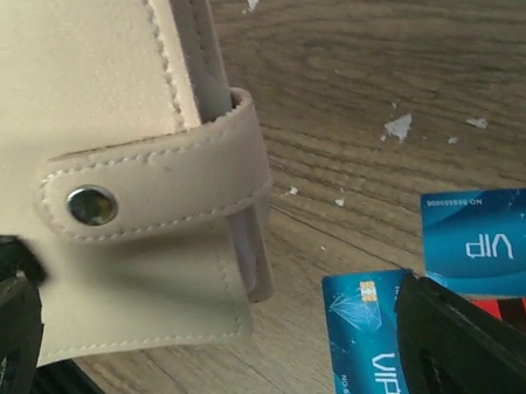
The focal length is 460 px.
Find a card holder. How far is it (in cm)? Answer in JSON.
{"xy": [34, 91], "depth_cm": 8.1}
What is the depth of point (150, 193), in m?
0.090
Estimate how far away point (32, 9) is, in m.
0.073
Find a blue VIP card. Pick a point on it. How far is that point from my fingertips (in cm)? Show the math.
Where the fingertips would meet: at (218, 306), depth ~ 9.5 cm
Blue VIP card: at (491, 241), depth ~ 23.5 cm
Ahead = object depth - fingertip depth = 23.5 - 9.5 = 14.0 cm
Right of the fingertips ~ 14.5 cm
Down from the fingertips ~ 1.8 cm
Total distance = sqrt(ahead**2 + right**2 + down**2) = sqrt(14.0**2 + 14.5**2 + 1.8**2) = 20.2 cm
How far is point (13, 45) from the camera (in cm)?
7.6
